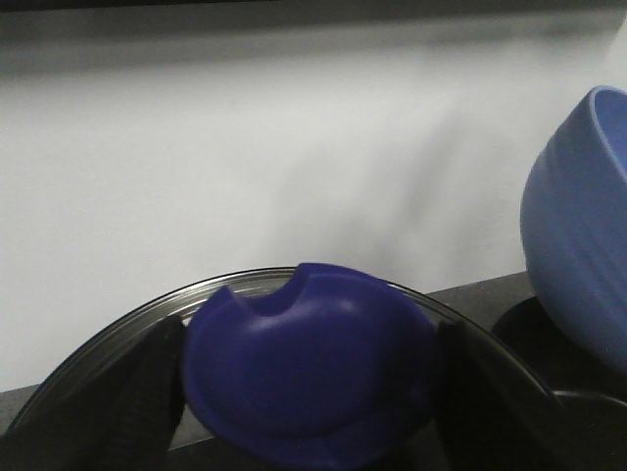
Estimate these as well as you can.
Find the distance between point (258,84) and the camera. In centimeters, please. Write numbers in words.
thirty-six centimetres

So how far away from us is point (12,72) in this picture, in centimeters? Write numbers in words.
thirty centimetres

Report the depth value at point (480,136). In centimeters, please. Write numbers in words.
forty-five centimetres

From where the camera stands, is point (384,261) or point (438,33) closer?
point (438,33)

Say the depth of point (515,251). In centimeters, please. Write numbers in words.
fifty-three centimetres

